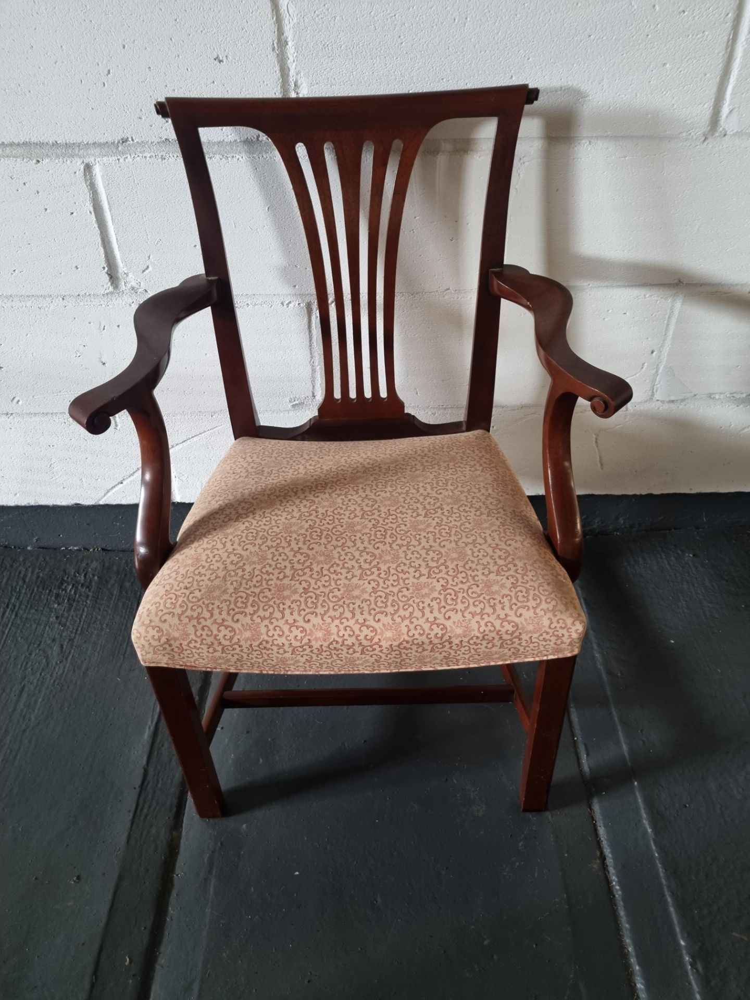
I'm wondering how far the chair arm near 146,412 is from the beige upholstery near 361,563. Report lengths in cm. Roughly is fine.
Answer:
32 cm or so.
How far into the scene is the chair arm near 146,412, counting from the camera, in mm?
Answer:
1058 mm from the camera.
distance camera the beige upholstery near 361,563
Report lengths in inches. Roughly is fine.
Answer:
About 41 in from the camera.
